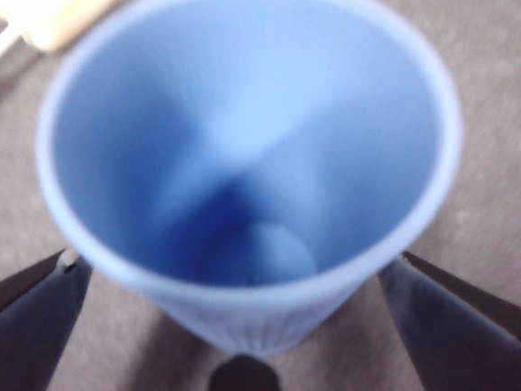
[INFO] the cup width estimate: 75 mm
